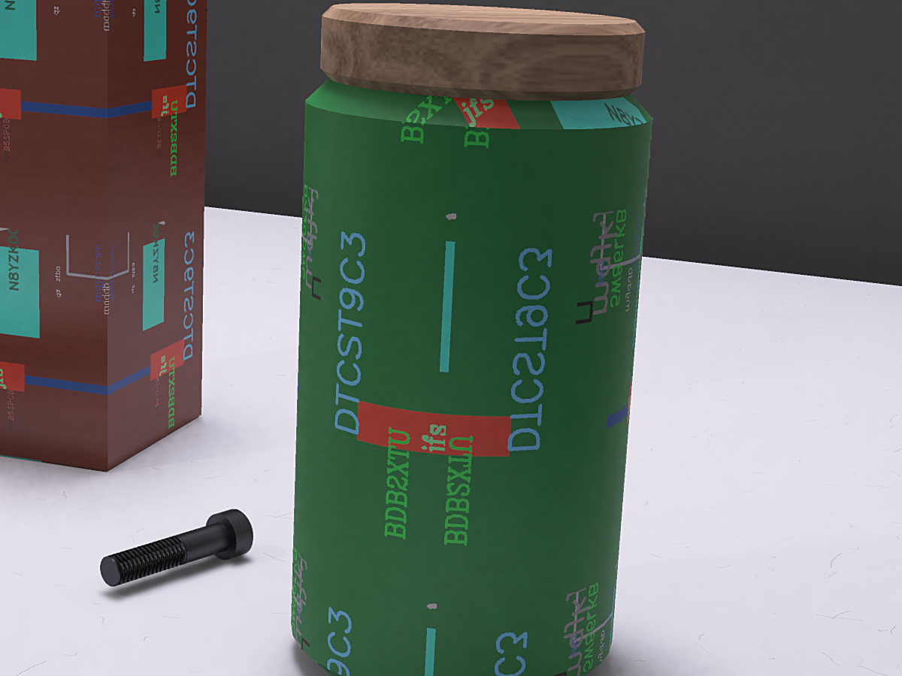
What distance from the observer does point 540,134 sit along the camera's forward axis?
322 millimetres

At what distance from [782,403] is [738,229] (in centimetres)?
31.8

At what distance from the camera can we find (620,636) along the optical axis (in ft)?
1.307

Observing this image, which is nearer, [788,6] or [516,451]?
[516,451]

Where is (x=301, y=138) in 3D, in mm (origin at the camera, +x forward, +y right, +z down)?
(995, -90, -120)

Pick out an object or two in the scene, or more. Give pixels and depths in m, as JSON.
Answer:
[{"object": "bolt", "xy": [182, 548], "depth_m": 0.419}]

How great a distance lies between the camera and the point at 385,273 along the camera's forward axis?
33.1 centimetres

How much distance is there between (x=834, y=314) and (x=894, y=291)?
7.3cm

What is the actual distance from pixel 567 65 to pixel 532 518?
0.093 metres

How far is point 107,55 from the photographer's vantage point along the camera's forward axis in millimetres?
467

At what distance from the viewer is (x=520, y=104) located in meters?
0.324

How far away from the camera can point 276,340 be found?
0.664 meters

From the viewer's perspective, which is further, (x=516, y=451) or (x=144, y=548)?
(x=144, y=548)

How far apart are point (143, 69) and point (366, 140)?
181mm

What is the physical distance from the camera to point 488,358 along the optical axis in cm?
33.1

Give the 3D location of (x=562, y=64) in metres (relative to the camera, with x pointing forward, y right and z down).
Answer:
(0.323, 0.022, -0.054)

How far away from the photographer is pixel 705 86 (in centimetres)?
90.4
